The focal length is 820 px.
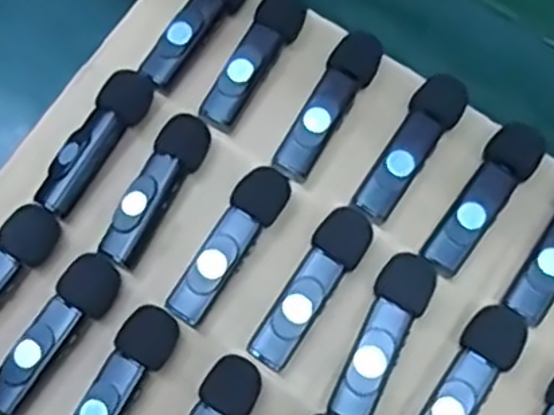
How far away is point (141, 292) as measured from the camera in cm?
31.0

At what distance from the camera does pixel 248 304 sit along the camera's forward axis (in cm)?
31.2

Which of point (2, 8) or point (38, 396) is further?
point (2, 8)

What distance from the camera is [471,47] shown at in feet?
1.216

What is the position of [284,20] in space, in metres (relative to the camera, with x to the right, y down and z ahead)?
(0.003, -0.076, 0.331)

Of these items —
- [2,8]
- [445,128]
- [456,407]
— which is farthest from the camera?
[2,8]

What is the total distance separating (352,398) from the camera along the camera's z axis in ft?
0.948

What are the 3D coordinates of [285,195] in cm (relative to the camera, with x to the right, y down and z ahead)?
(0.3, -0.5, 31.1)

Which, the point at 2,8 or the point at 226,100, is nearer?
the point at 226,100

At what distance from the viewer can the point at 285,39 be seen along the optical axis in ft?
1.090

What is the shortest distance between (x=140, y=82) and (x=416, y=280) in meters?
0.131

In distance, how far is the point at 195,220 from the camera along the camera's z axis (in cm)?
31.9

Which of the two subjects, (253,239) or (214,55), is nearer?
(253,239)

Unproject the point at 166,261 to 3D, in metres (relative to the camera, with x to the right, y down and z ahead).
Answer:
(-0.043, 0.021, 0.314)

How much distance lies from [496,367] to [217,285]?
10.2 cm

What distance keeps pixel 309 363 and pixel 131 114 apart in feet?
0.387

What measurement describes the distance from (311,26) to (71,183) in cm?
11.8

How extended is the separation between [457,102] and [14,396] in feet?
0.653

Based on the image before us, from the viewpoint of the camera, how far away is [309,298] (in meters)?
0.293

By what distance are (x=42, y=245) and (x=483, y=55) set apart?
209 mm

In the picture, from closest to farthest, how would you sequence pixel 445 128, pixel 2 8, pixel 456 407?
pixel 456 407
pixel 445 128
pixel 2 8

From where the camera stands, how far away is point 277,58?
33.2 centimetres

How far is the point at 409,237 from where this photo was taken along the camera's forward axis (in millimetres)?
317
